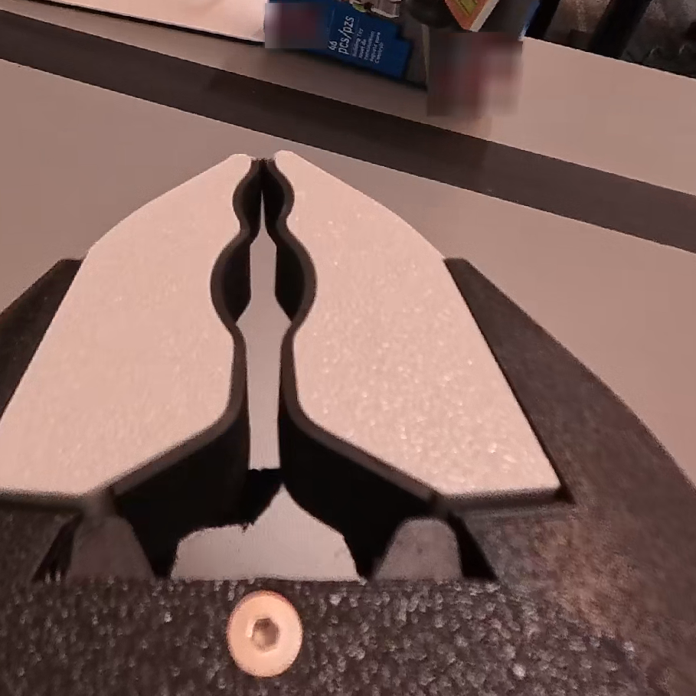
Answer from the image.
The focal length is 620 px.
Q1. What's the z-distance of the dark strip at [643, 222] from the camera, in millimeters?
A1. Maybe 318 mm.

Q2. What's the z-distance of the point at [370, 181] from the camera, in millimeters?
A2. Maybe 294 mm.

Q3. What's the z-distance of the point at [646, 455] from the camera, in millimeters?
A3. Maybe 77 mm.

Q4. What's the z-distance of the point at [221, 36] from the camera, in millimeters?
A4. Maybe 345 mm.

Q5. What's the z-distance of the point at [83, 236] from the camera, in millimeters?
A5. Maybe 238 mm.

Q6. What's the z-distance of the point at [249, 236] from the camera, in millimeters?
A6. Maybe 117 mm.

